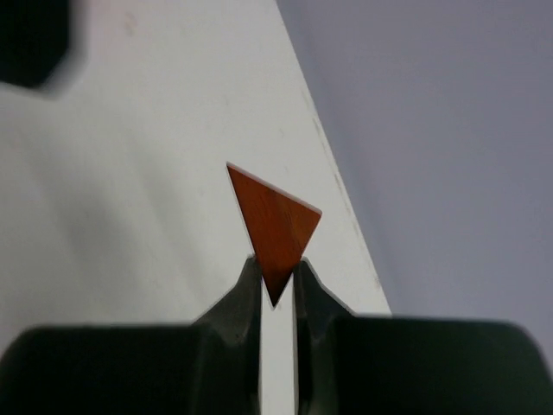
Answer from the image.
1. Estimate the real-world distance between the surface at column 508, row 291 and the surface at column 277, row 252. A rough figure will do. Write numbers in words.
Forty-nine centimetres.
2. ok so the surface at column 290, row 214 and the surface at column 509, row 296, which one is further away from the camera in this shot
The surface at column 509, row 296.
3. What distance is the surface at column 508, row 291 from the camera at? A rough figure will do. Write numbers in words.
Forty-eight centimetres.
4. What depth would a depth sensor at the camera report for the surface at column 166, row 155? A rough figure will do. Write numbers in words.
Twenty-six centimetres.
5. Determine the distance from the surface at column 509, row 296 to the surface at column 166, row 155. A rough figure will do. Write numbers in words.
Fifty centimetres.
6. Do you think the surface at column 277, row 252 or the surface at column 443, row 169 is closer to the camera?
The surface at column 277, row 252.
